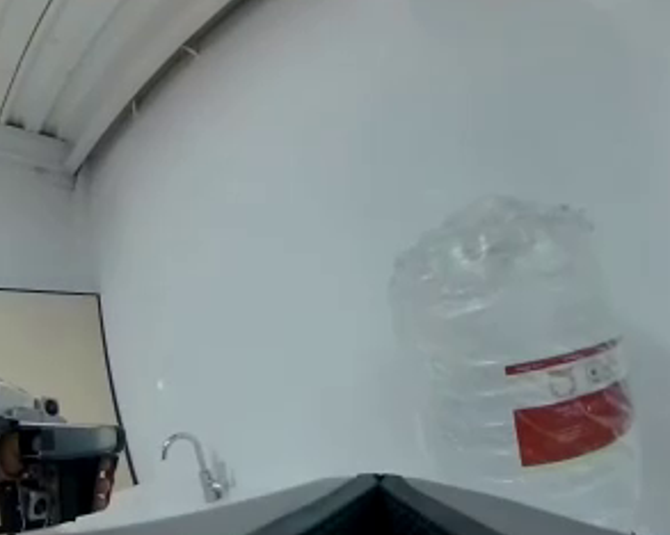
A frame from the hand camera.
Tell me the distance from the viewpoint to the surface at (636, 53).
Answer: 22.1 in.
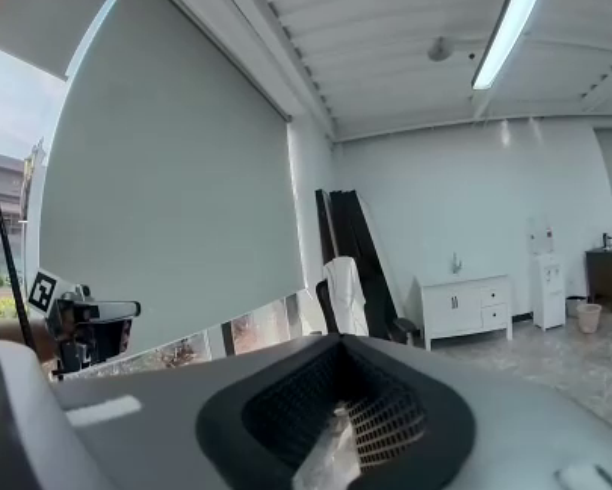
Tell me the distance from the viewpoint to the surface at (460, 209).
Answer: 98.9 in.
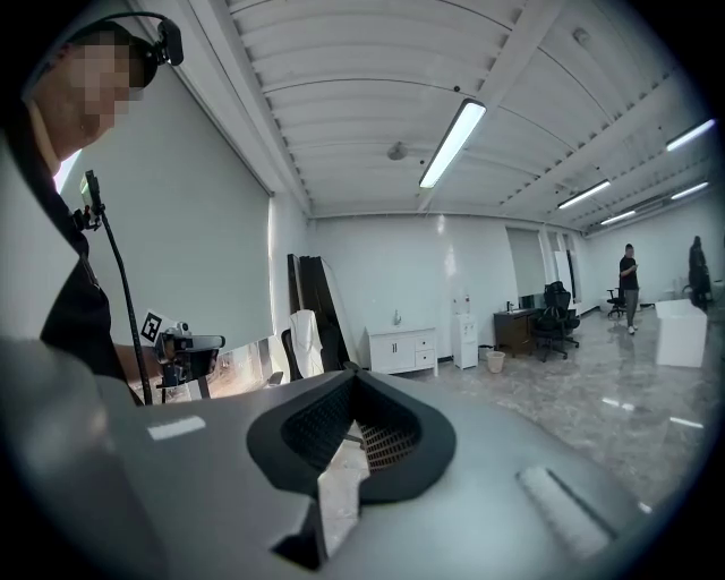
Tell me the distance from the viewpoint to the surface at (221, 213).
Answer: 41.0 in.
